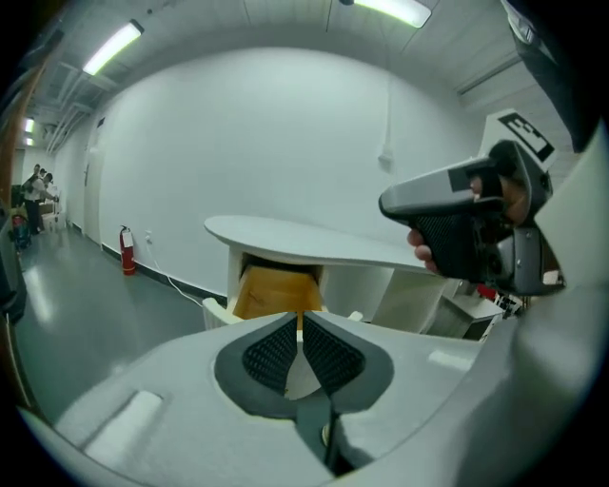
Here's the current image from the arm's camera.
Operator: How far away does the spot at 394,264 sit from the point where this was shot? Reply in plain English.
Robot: The spot at 394,264 appears at a camera distance of 15.5 inches.
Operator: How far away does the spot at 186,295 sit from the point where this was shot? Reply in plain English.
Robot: The spot at 186,295 appears at a camera distance of 38.1 inches.
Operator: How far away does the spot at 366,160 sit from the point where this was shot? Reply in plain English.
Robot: The spot at 366,160 appears at a camera distance of 32.3 inches.
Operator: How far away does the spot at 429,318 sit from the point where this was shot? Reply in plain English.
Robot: The spot at 429,318 appears at a camera distance of 24.6 inches.
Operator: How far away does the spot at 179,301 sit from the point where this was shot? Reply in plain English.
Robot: The spot at 179,301 appears at a camera distance of 34.4 inches.
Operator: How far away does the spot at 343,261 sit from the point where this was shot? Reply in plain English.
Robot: The spot at 343,261 appears at a camera distance of 13.5 inches.
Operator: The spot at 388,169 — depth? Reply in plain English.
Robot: The depth of the spot at 388,169 is 32.8 inches.
